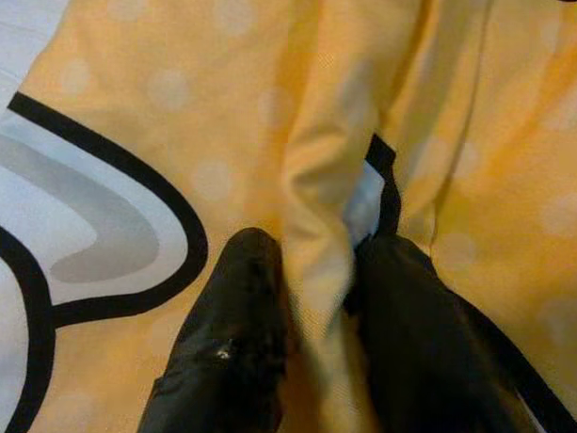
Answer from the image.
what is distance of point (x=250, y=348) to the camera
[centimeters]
6.1 centimeters
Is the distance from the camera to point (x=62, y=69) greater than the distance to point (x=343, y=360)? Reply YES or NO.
YES
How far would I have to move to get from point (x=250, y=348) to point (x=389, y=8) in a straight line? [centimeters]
8.5 centimeters
